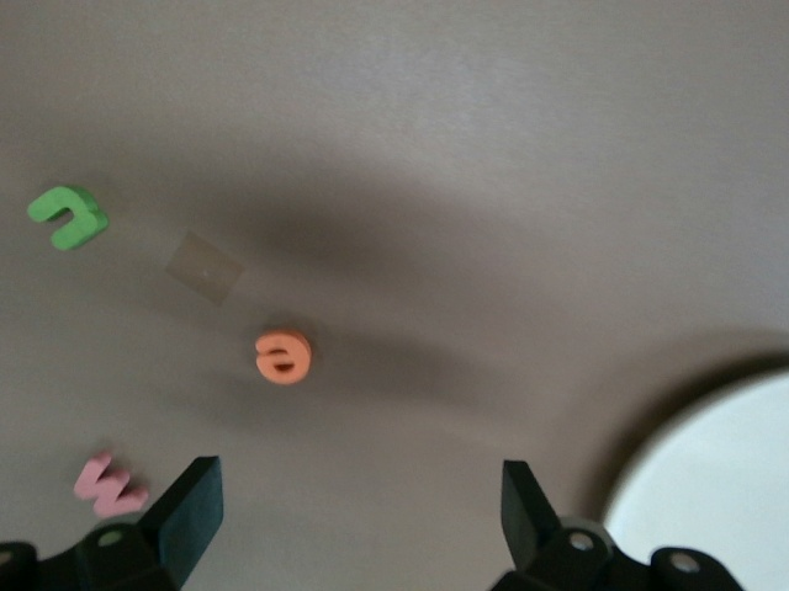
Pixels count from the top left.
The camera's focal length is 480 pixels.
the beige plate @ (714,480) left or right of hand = Right
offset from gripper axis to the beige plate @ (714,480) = Right by 18 centimeters; down by 5 centimeters
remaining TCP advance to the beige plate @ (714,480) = 8 centimeters
